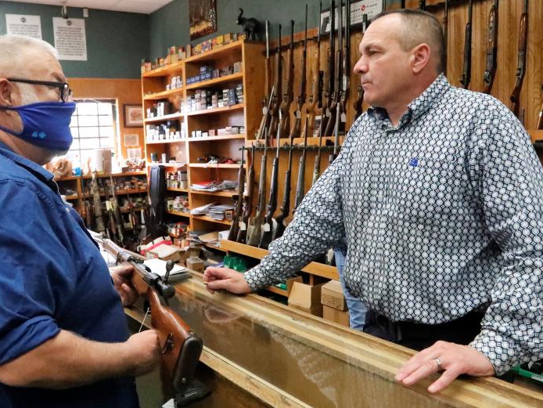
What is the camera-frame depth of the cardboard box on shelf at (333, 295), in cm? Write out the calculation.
Edges: (333, 280), (333, 308)
Physical span across the view ≈ 20.1 cm
Span in pixels = 308 − 280 = 28 px
Focal length ≈ 500 px
Depth = focal length × physical span ÷ span in pixels = 500 × 20.1 ÷ 28 = 358.9 cm
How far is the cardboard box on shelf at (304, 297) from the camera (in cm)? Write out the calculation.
Edges: (293, 282), (320, 315)
Physical span across the view ≈ 32.6 cm
Span in pixels = √((320 − 293)² + (315 − 282)²) = 43 px
Depth = focal length × physical span ÷ span in pixels = 500 × 32.6 ÷ 43 = 379.1 cm
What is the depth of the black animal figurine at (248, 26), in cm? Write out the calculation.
Edges: (236, 17), (263, 36)
Physical span across the view ≈ 32.6 cm
Span in pixels = √((263 − 236)² + (36 − 17)²) = 33 px
Depth = focal length × physical span ÷ span in pixels = 500 × 32.6 ÷ 33 = 493.9 cm
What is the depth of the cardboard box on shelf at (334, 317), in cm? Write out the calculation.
Edges: (322, 312), (348, 319)
Physical span across the view ≈ 19.1 cm
Span in pixels = √((348 − 322)² + (319 − 312)²) = 27 px
Depth = focal length × physical span ÷ span in pixels = 500 × 19.1 ÷ 27 = 353.7 cm
